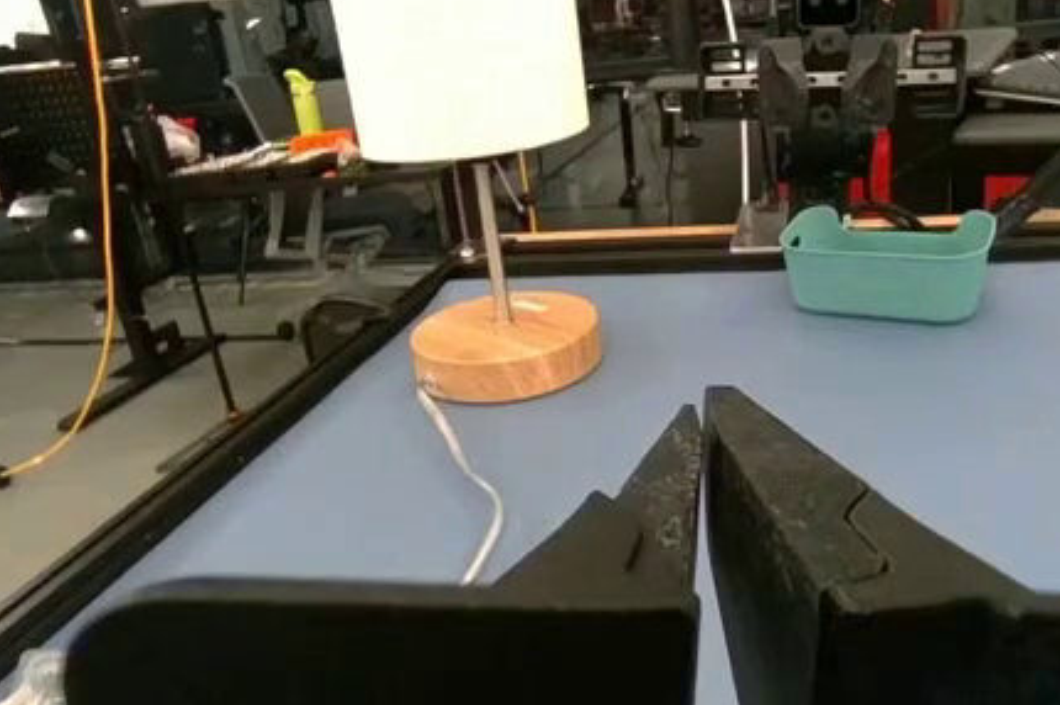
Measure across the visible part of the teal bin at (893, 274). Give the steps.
Physical size ≈ 14.4 cm
Edge pixels: (786, 262), (983, 268)
Size in pixels = √((983 - 786)² + (268 - 262)²) = 197 px
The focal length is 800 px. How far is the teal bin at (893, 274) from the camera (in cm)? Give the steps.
Distance = focal length × physical size / size in pixels = 800 × 14.4 / 197 = 58.5 cm
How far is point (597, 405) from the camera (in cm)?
53.1
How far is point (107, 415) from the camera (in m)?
2.817
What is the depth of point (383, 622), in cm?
3.5
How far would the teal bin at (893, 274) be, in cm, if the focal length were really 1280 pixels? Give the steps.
Distance = focal length × physical size / size in pixels = 1280 × 14.4 / 197 = 93.6 cm
